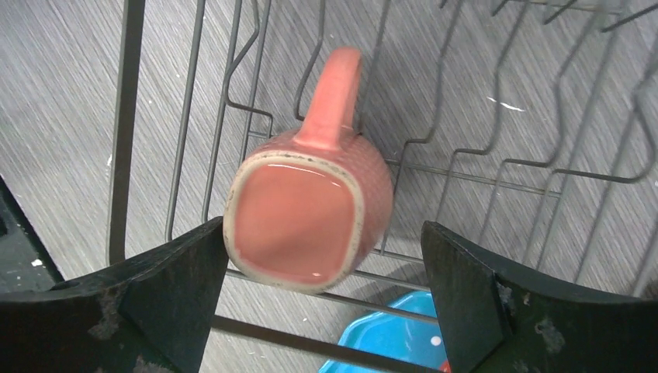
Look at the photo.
Query: Checking: how far is the spot at (368, 242) from my camera right now? Say it as you would aloud.
Result: Thirteen centimetres
Query: I need the actual distance from the spot at (362, 293) to the spot at (174, 245), not the on-screen one. Say it as you would aloud.
Result: Eighteen centimetres
Query: In this picture, how far from the camera is the spot at (292, 324)? Say it as you would aloud.
Result: Twenty-seven centimetres
Query: What's the length of the vector from the spot at (586, 148) to the spot at (368, 242)? Say it as you would aloud.
Result: Nineteen centimetres
Query: Compared with the spot at (586, 148), is the spot at (174, 245) farther from the camera? Return a boolean.
Result: False
Query: Based on this photo, what's the distance between the spot at (226, 162) and the spot at (415, 203)? Say it as you would aloud.
Result: Fourteen centimetres
